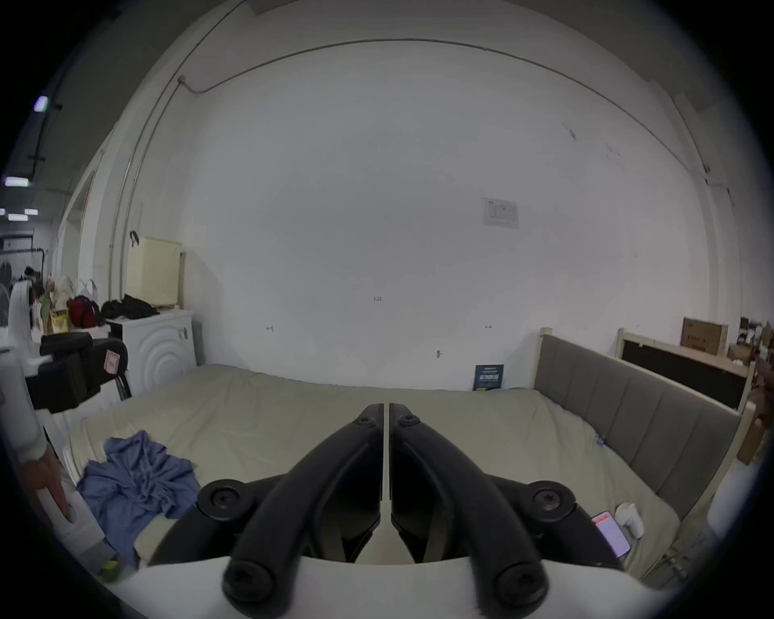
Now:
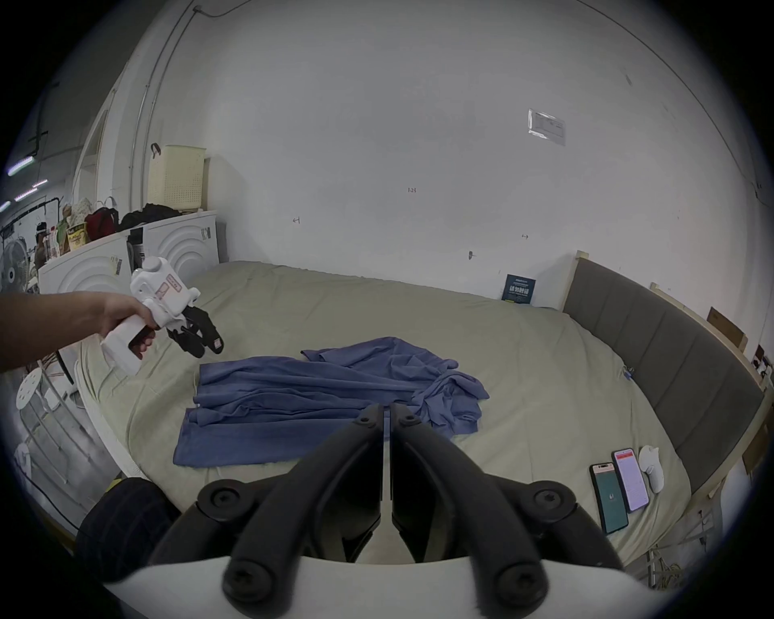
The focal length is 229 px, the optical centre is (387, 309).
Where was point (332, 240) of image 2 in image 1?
[305, 349]
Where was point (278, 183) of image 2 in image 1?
[250, 290]
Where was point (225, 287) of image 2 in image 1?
[206, 399]
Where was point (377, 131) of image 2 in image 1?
[341, 241]
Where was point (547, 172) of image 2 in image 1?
[503, 261]
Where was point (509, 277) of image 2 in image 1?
[478, 367]
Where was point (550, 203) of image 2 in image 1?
[508, 290]
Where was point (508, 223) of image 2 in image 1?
[471, 318]
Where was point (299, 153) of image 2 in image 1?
[269, 261]
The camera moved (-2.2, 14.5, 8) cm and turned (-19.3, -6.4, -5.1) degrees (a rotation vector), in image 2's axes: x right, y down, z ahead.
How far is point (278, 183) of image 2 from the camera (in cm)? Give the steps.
Same point in image 1: (250, 290)
Lens distortion: too large to triangulate
Depth by eye: about 112.7 cm
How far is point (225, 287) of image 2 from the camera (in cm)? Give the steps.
Same point in image 1: (206, 399)
Lens distortion: too large to triangulate
Depth by eye: about 84.9 cm
